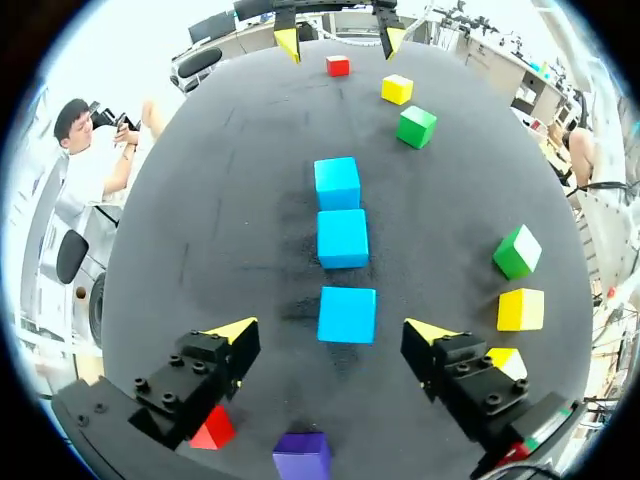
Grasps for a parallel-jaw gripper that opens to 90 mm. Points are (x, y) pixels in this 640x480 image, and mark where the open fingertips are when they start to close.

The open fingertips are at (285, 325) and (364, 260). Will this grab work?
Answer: No

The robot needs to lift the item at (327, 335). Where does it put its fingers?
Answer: [[308, 314], [388, 315]]

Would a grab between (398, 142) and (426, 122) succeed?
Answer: Yes

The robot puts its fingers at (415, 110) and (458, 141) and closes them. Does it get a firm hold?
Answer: No

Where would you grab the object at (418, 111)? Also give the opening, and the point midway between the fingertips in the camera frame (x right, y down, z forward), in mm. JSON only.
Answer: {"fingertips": [[393, 121], [436, 145]], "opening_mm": 53, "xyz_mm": [89, -117, 185]}

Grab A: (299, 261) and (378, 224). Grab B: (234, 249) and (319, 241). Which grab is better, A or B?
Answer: A

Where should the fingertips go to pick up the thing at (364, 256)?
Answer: [[306, 247], [380, 243]]

